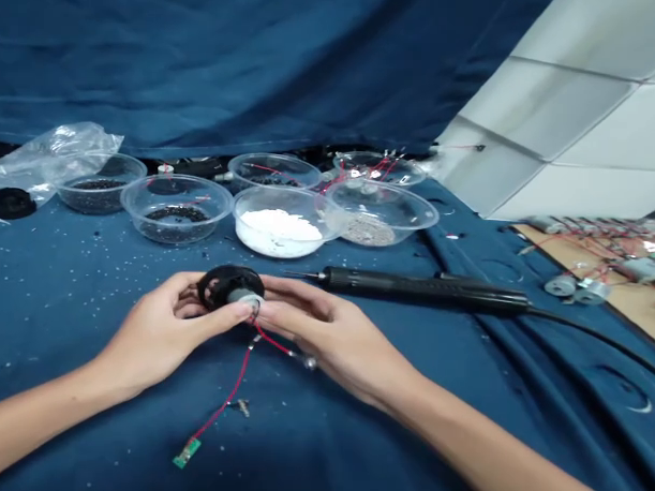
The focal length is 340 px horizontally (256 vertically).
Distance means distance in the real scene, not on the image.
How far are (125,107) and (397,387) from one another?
0.542 m

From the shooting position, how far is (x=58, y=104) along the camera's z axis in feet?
1.319

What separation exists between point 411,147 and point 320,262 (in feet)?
1.246

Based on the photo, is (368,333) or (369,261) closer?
(368,333)

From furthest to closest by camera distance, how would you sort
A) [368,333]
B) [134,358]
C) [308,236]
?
[308,236] → [368,333] → [134,358]

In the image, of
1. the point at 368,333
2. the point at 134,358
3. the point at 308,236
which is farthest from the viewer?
the point at 308,236

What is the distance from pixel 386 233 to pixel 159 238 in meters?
0.313

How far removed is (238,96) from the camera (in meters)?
0.455

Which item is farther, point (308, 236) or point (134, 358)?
point (308, 236)

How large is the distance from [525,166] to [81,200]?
0.627m

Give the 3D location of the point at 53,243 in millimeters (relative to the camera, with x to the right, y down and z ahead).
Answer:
(-313, 0, 321)

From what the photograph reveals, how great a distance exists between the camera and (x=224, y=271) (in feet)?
0.934

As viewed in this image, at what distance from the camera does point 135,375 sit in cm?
19.3

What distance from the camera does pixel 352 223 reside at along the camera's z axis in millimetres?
530

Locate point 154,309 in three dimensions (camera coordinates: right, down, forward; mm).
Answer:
(-118, 63, 221)

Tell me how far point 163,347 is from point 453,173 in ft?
2.222

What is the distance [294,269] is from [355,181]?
0.827ft

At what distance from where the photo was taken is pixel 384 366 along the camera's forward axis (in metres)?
0.259

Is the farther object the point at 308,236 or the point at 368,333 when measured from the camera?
the point at 308,236

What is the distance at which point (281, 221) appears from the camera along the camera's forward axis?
0.470 m

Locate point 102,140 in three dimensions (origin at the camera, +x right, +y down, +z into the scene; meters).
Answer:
(-0.330, -0.220, 0.434)

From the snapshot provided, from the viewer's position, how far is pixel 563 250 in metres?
0.635

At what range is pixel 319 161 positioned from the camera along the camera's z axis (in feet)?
2.318
